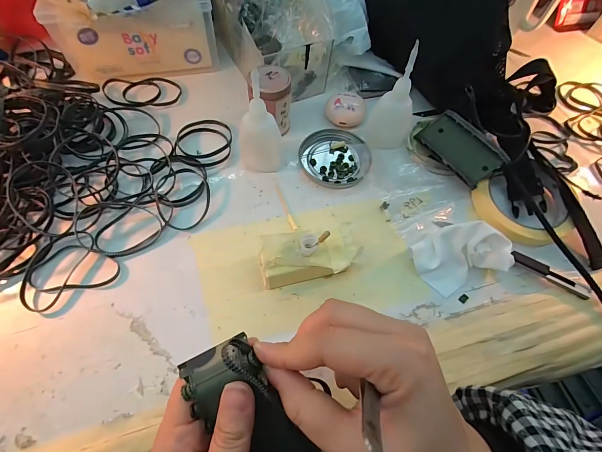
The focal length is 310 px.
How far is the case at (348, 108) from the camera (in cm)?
37.7
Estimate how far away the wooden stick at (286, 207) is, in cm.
32.1
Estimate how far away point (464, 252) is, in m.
0.267
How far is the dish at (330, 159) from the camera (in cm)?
35.1
